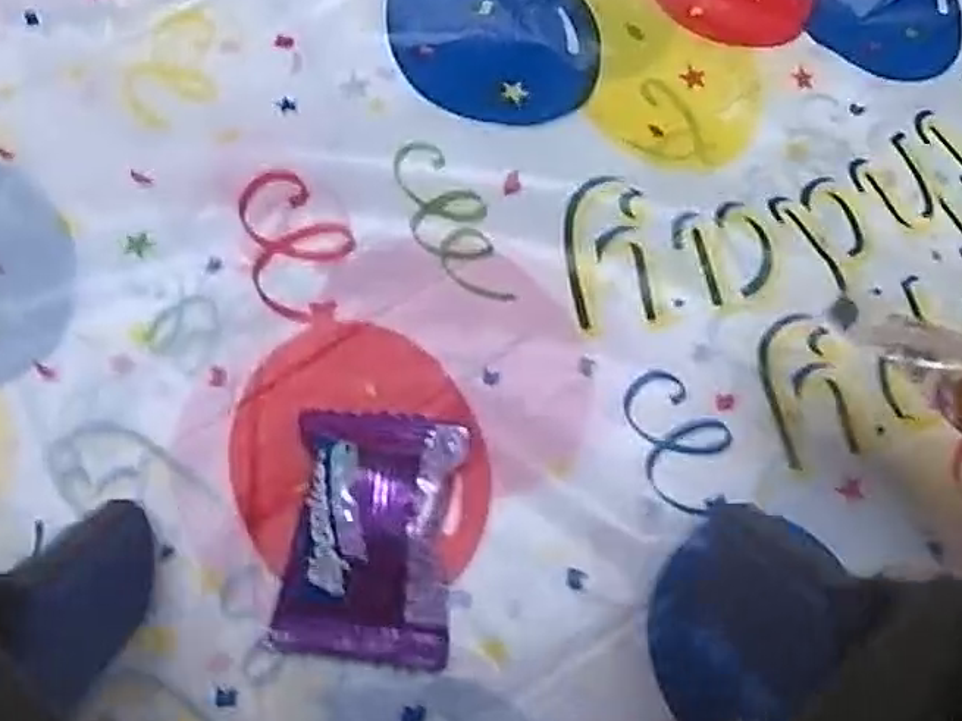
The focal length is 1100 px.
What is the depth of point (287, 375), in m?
0.188
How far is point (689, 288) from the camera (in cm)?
19.7
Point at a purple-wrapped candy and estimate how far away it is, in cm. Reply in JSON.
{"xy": [366, 586], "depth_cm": 17.3}
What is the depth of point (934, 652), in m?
0.083
